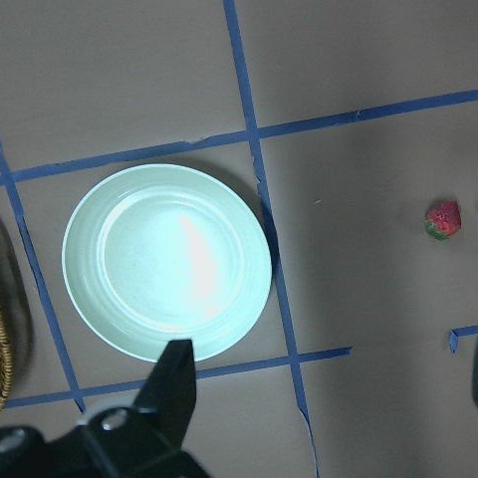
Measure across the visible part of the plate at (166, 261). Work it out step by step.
Physical size ≈ 19.5 cm
Edge pixels: (63, 264), (270, 260)
Size in the image = √((270 - 63)² + (264 - 260)²) = 207 px
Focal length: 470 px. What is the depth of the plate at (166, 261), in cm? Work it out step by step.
Depth = focal length × physical size / size in the image = 470 × 19.5 / 207 = 44.3 cm
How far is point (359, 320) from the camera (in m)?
0.48
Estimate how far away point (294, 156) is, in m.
0.44
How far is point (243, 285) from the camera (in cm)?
46.1
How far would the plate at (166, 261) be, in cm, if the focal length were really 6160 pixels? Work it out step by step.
Depth = focal length × physical size / size in the image = 6160 × 19.5 / 207 = 580.3 cm
